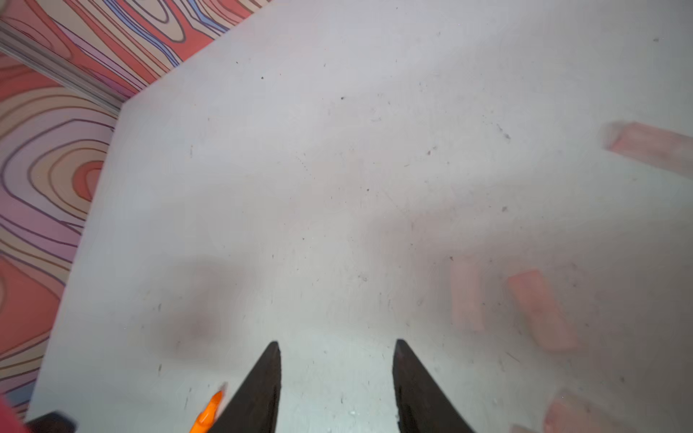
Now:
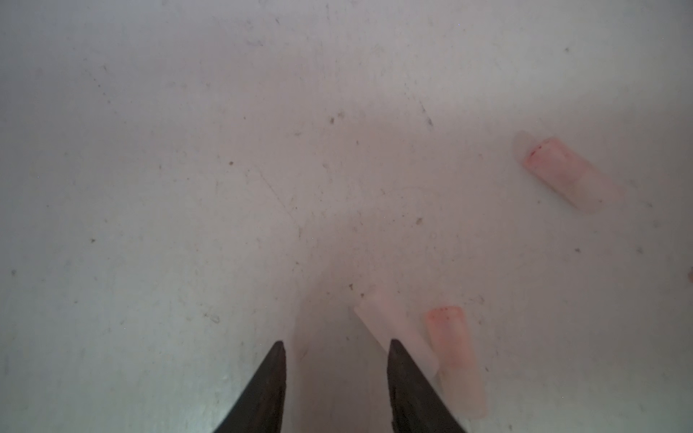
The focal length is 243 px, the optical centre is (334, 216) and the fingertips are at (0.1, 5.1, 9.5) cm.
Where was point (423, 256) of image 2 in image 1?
[510, 233]
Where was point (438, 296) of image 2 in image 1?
[525, 263]
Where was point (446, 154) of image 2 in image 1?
[525, 157]
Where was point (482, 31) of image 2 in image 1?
[551, 57]
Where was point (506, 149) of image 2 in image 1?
[588, 141]
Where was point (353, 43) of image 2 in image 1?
[440, 100]
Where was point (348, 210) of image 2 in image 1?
[446, 208]
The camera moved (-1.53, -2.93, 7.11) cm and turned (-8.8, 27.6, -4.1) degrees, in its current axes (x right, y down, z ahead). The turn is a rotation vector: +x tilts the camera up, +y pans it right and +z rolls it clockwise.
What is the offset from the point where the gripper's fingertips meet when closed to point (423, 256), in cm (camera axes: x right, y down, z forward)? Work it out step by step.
Same point in image 1: (510, 233)
Lens distortion: small
Corrected for the turn = (510, 233) rotated by (8.8, -27.6, 4.1) degrees = (369, 202)
Shift in x = 369 - 423 = -54 px
Pixels from centre = 369 - 334 = 35 px
Depth = (focal length * move right - pixels from centre * move ahead) / shift = (243 * (-1.53) - 35 * 7.11) / (-54) = (-371.79 - 248.85) / (-54) = -620.64 / (-54) = 11.5 cm
Right of the camera = (x - centre x) * depth / focal length = (423 - 334) * 11.5 / 243 = 4.2 cm
Down from the camera = (y - centre y) * depth / focal length = (256 - 216) * 11.5 / 243 = 1.9 cm
Offset = (right, down, depth) - fingertips = (4.2, 1.9, 11.5) - (0.1, 5.1, 9.5) = (4.1, -3.2, 2.0) cm
Between the fingers? no
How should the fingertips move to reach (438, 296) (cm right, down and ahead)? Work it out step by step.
Same point in image 1: (525, 263)
Lens distortion: small
Corrected for the turn = (525, 263) rotated by (8.8, -27.6, 4.1) degrees = (376, 226)
Shift in y = 226 - 296 = -70 px
Pixels from centre = 226 - 216 = 10 px
Depth = (focal length * move down - pixels from centre * move ahead) / shift = (243 * (-2.93) - 10 * 7.11) / (-70) = (-711.99 - 71.1) / (-70) = -783.09 / (-70) = 11.2 cm
Right of the camera ~ 4.8 cm
Down from the camera ~ 3.5 cm
Offset = (right, down, depth) - fingertips = (4.8, 3.5, 11.2) - (0.1, 5.1, 9.5) = (4.7, -1.6, 1.7) cm
Between the fingers? no
